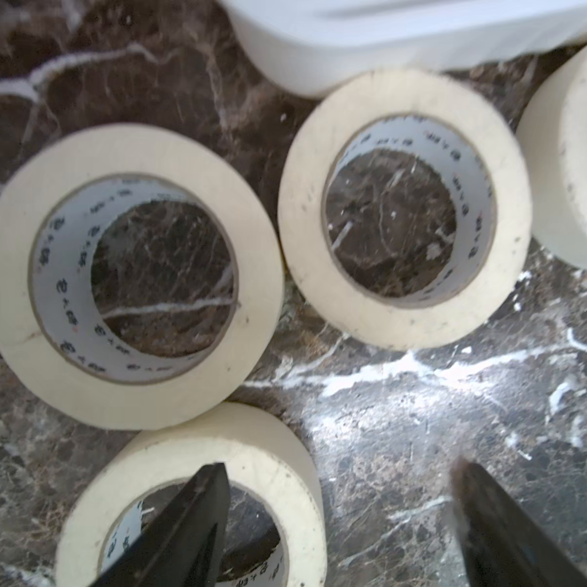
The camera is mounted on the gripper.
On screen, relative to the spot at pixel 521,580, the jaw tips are higher.
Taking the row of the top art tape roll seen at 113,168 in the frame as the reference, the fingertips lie below it.
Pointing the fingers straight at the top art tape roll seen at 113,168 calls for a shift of 0.090 meters left and 0.071 meters up.
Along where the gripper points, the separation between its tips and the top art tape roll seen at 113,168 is 0.075 meters.
